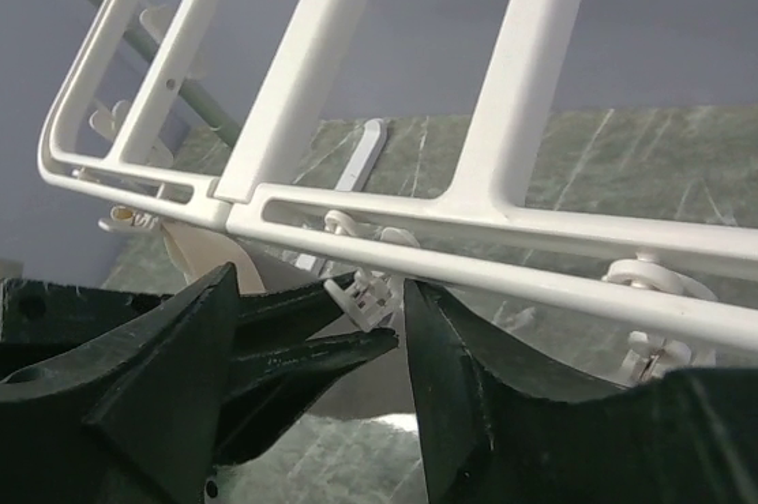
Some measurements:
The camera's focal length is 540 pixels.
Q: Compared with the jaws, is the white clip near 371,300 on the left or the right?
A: From the hand's current position, the white clip near 371,300 is to the right.
